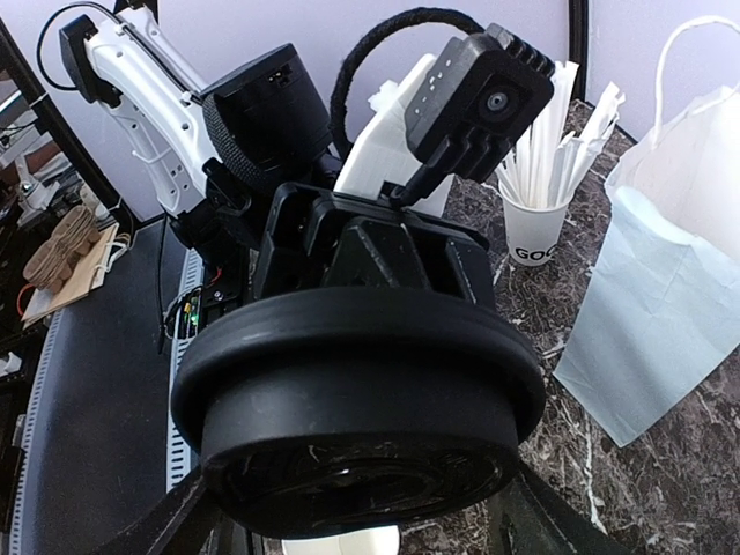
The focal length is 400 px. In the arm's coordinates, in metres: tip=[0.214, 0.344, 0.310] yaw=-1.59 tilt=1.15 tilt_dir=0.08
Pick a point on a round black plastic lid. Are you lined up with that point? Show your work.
Round black plastic lid: pixel (359, 393)
Going straight down, the gripper lands at: (360, 479)
Gap right in the image ≈ 0.012 m
Gap up in the image ≈ 0.003 m
Image right, in the arm's axes = (cos(yaw), sin(yaw)) = (cos(-1.59), sin(-1.59)) = (-0.019, -1.000)
Image up, in the arm's axes = (-sin(yaw), cos(yaw)) = (1.000, -0.019)
Move = gap right * image right + gap up * image up = 0.012 * (-0.019, -1.000) + 0.003 * (1.000, -0.019) = (0.003, -0.012) m
Target = tip + move = (0.214, 0.344) + (0.003, -0.012) = (0.217, 0.332) m
Distance to move = sqrt(0.003^2 + (-0.012)^2) = 0.012 m
Lined up (within 0.02 m)? 0.012 < 0.02, so yes
